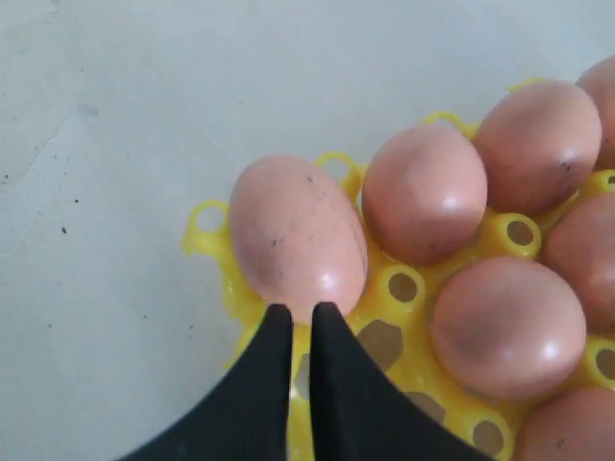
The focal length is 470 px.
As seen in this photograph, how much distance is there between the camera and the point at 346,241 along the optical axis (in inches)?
5.85

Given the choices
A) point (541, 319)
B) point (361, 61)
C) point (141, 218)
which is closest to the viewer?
point (541, 319)

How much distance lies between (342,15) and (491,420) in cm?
22.7

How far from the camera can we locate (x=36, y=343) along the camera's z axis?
187mm

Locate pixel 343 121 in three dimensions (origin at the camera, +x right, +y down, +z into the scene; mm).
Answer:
(20, -46, 246)

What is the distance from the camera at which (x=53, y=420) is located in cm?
17.7

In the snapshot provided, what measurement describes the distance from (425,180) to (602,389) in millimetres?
76

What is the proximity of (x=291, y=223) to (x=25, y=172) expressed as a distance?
0.144 m

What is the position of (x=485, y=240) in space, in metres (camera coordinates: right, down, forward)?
(0.064, 0.011, 0.169)

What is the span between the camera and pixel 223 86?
248mm

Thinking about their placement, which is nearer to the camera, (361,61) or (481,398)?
(481,398)

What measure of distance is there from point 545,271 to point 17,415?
0.617ft

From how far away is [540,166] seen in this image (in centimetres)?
16.5

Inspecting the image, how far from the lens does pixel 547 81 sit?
0.173m

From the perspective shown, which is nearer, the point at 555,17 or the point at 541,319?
the point at 541,319

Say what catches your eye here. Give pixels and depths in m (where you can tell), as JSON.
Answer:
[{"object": "corner egg", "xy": [299, 235], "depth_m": 0.144}, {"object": "tray", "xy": [207, 226]}]

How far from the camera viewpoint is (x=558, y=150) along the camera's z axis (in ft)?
0.532

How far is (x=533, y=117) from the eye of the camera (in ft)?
0.544
